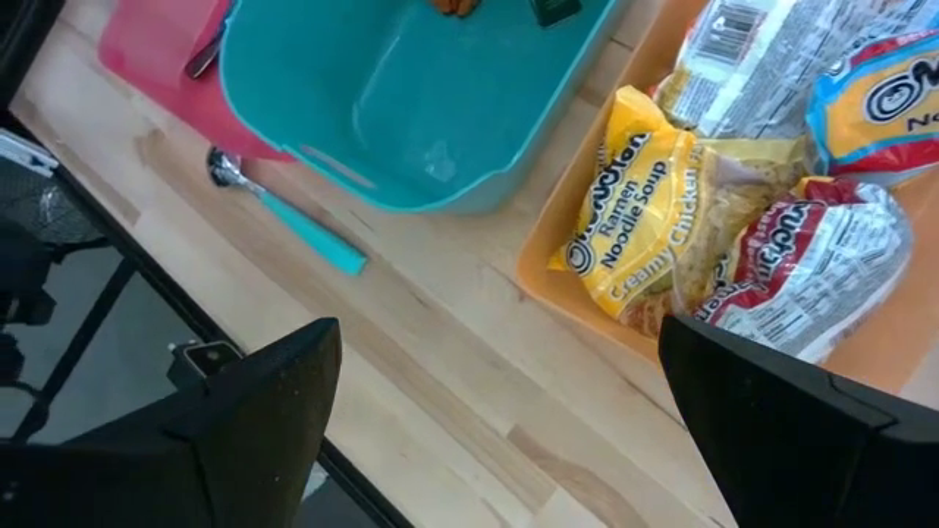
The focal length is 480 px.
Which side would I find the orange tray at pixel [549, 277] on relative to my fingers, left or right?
right

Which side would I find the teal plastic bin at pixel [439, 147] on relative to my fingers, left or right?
left

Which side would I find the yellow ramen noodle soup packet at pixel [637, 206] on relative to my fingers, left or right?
right

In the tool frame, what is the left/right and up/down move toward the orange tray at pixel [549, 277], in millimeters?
right: 42 and down: 63

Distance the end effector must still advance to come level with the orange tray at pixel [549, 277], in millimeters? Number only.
190

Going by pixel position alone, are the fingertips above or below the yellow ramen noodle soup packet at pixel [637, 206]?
below

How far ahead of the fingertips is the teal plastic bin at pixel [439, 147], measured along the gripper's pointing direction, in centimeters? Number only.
26.9

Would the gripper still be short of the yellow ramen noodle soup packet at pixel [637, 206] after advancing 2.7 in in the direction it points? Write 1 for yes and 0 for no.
1

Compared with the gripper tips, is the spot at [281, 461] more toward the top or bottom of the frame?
bottom

